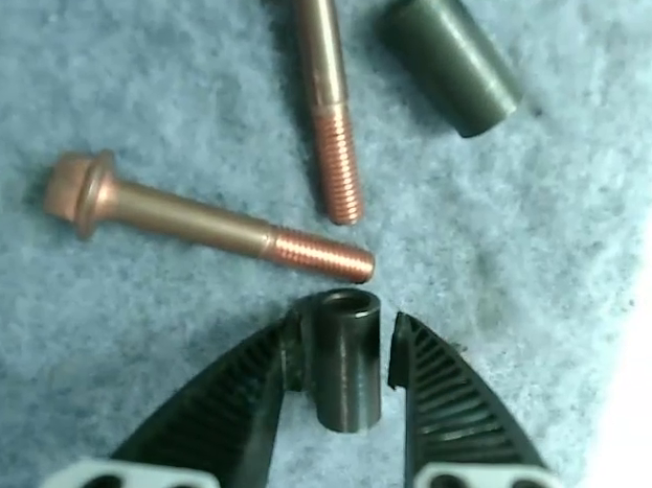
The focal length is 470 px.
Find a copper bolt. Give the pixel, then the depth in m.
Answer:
[203, 222], 0.107 m

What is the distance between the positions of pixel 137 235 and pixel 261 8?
5.9 cm

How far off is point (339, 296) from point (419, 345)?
0.02 meters

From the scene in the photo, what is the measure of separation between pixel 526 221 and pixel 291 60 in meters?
0.08

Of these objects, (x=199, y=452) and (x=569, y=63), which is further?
(x=569, y=63)

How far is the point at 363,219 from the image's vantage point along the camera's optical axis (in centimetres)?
12.4

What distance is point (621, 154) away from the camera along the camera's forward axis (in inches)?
5.24

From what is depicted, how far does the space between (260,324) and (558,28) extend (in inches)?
4.28

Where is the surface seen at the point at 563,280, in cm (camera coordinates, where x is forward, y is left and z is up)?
(14.1, -7.2, -1.1)

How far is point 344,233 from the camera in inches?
4.87

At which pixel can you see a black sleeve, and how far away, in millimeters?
(344,381), 115 millimeters

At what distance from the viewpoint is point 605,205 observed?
0.14 metres

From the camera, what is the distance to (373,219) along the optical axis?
0.407ft

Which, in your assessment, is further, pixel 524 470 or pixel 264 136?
pixel 264 136

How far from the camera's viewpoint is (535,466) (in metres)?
0.08

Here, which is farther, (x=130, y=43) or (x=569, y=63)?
(x=569, y=63)

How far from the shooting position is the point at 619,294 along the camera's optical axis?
14.7cm

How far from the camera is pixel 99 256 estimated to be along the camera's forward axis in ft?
0.37

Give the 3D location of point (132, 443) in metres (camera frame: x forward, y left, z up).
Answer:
(0.080, 0.032, -0.033)
